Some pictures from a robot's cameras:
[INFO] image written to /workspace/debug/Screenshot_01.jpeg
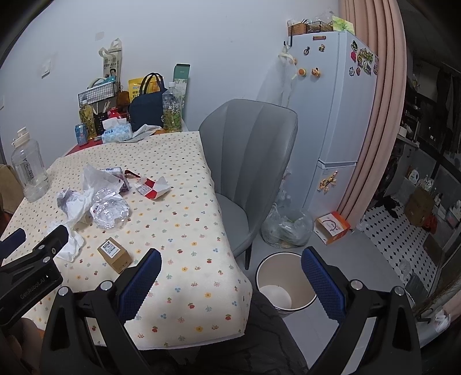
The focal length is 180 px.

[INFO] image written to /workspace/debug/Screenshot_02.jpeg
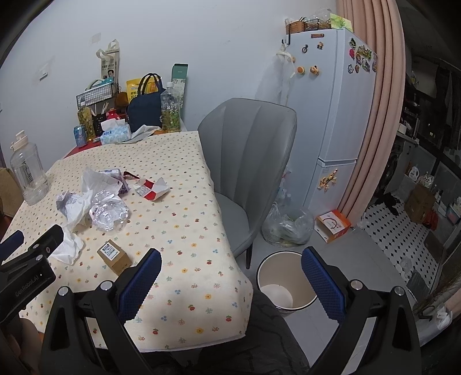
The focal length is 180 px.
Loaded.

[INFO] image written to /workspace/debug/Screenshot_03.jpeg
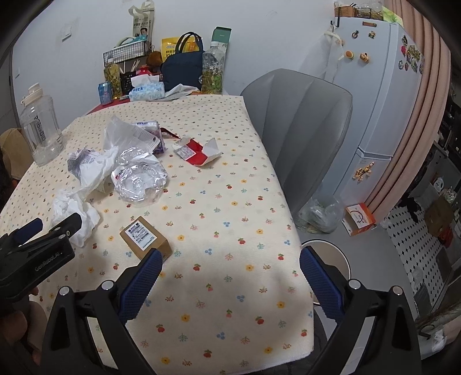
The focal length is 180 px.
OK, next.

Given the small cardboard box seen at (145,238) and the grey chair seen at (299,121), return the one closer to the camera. The small cardboard box.
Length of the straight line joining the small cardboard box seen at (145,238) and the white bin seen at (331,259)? Approximately 65.6 centimetres.
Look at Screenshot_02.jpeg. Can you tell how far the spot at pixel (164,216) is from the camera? Approximately 30.6 centimetres.
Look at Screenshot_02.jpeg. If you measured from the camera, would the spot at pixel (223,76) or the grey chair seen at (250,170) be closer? The grey chair seen at (250,170).
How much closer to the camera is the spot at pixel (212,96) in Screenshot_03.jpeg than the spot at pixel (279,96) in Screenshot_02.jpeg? 55.8 centimetres.
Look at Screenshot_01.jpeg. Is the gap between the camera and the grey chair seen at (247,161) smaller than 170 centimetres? Yes.
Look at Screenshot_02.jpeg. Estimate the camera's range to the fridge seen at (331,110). Approximately 78.0 centimetres.
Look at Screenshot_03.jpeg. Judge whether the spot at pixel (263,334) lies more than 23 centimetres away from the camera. No.
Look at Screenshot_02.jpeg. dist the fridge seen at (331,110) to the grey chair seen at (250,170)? Approximately 61.3 centimetres.
